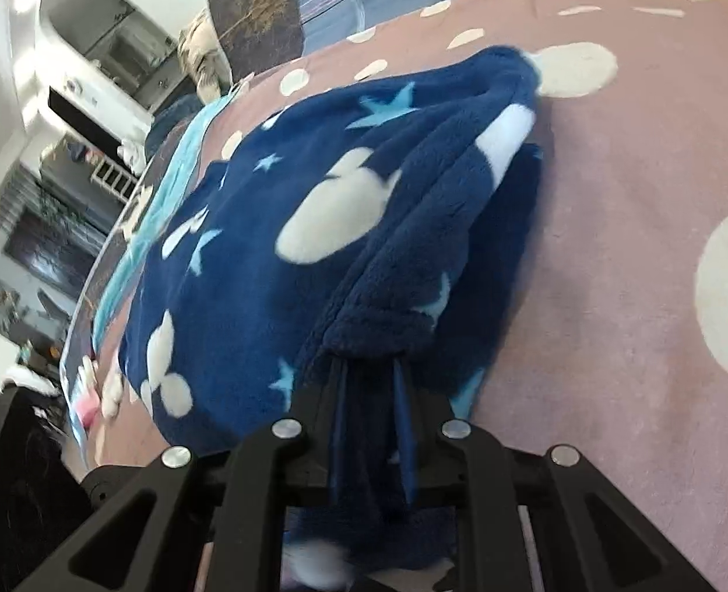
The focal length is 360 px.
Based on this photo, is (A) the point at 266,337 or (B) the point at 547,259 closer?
(B) the point at 547,259

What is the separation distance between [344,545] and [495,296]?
118mm

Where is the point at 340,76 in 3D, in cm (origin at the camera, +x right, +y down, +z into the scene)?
(-4.6, -42.9, 60.7)

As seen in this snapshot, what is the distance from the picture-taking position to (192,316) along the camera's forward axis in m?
0.208

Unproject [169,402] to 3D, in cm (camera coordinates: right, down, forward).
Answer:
(-11.9, 6.8, 19.2)

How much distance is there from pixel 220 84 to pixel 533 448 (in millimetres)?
1587

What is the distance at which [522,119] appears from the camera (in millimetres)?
147

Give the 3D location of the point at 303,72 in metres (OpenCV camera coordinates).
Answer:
(-0.134, -0.489, 0.672)

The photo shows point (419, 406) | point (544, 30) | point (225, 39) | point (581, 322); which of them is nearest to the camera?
point (419, 406)

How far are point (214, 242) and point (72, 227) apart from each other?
199.08 inches

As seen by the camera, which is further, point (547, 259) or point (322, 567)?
point (547, 259)

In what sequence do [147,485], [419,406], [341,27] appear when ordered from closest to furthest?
1. [147,485]
2. [419,406]
3. [341,27]

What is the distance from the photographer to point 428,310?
0.126m

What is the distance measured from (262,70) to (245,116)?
52.6cm

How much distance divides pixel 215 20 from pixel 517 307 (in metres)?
1.550

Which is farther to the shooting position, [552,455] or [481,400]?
[481,400]

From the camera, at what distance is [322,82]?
622mm

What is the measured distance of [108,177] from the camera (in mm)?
3217

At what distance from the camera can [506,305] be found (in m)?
0.145

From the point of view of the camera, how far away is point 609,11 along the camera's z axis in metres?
0.267

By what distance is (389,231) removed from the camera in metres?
0.141

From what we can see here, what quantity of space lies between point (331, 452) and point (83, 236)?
5.149 metres

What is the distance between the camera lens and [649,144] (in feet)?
0.397
